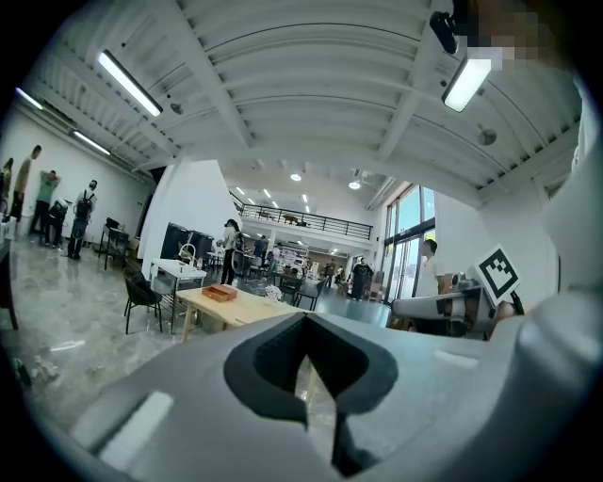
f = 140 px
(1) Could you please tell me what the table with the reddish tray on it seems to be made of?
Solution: Light-coloured wood
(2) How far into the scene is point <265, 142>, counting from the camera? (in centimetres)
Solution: The depth is 181 cm.
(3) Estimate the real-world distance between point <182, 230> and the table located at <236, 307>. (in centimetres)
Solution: Roughly 264 cm in a straight line.
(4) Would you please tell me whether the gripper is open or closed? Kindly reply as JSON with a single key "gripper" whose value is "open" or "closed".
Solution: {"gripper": "open"}
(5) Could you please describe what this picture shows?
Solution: A wide-angle view past a gripper's dark fingers shows a large, bright room with white walls, tables, chairs, several people standing around, a railed upper level and tall windows.
